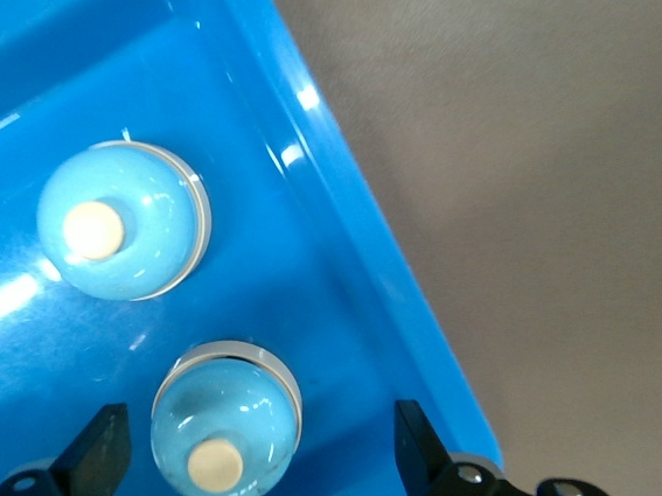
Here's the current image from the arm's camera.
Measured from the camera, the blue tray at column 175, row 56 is 18.4 centimetres away.
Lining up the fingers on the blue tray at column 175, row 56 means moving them 3.6 centimetres left and 13.4 centimetres up.
